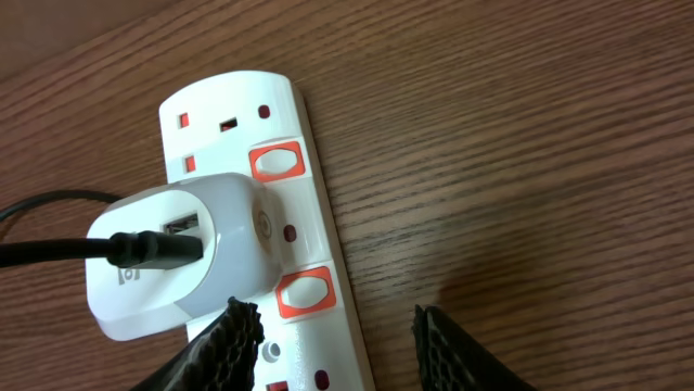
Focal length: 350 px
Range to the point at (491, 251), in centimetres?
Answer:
About 14.4 centimetres.
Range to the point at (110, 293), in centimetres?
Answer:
About 11.4 centimetres.
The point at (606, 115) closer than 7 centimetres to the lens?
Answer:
No.
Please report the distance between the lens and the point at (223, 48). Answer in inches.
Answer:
About 7.8 inches.
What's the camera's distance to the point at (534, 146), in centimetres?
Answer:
About 14.8 centimetres.
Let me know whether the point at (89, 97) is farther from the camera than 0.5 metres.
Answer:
No.
